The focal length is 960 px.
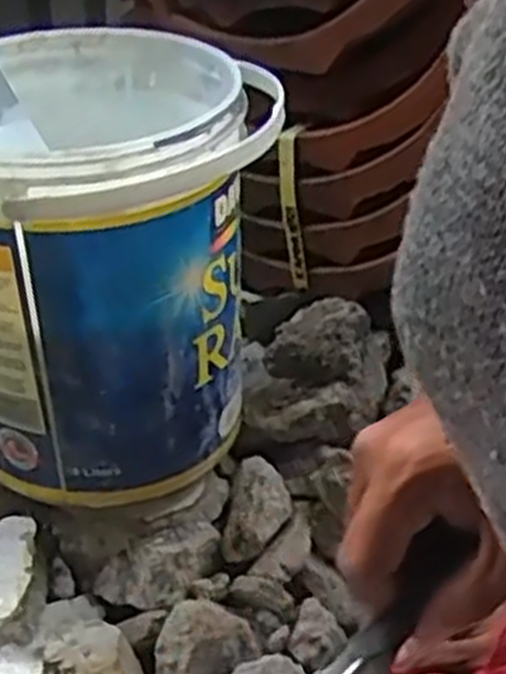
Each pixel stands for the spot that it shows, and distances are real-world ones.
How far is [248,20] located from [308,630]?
36.6 centimetres

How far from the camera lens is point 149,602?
528 millimetres

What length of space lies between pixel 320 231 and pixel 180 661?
29.9 centimetres

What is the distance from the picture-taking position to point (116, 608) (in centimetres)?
53.8

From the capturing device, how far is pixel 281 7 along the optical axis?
595mm

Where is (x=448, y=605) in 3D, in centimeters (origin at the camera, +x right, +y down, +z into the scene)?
(7.8, 10.7, 37.6)

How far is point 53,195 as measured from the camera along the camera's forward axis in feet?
1.352

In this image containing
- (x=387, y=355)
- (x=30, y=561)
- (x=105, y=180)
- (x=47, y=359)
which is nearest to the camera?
(x=105, y=180)

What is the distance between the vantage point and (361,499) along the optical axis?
0.379 m

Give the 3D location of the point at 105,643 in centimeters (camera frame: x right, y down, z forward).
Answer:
(-7.5, 15.5, 47.1)

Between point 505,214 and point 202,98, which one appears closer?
point 505,214

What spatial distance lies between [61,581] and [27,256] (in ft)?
0.666

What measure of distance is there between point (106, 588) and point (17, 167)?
253 mm

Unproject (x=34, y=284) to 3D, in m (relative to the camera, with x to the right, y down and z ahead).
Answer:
(-0.100, -0.024, 0.442)

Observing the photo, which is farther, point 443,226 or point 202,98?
point 202,98

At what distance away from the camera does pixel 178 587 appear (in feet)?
1.728

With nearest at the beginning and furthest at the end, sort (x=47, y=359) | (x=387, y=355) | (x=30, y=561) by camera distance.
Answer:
(x=47, y=359)
(x=30, y=561)
(x=387, y=355)

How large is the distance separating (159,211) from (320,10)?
20.9 cm

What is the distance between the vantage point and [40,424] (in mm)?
495

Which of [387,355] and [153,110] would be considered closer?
[153,110]

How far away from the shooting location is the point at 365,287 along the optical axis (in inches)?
24.85

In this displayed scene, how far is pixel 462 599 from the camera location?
37.6cm

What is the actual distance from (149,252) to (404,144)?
0.197 meters
